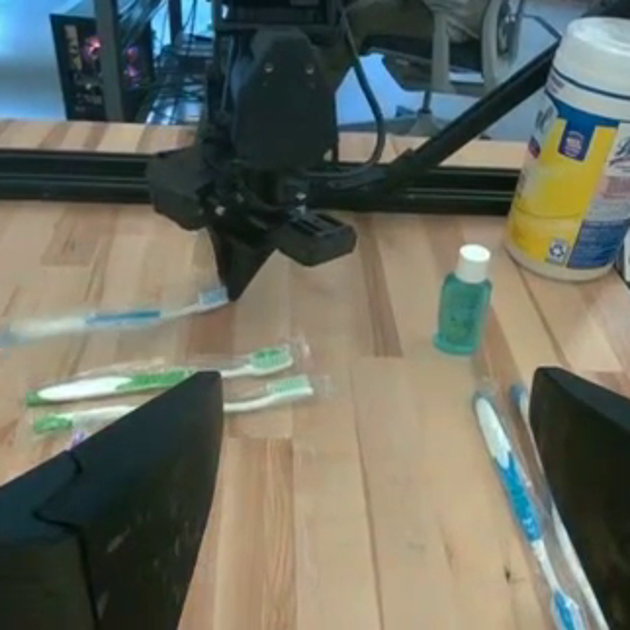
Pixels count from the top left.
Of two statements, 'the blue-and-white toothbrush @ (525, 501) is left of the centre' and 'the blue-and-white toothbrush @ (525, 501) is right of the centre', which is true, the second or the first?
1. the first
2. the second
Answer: 2
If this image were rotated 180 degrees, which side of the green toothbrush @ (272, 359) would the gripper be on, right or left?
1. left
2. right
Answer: 1
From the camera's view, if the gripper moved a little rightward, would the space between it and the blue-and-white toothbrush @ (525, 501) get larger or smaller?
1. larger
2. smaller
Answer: 2
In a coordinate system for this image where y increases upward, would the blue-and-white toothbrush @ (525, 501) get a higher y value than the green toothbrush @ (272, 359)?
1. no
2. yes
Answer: 1
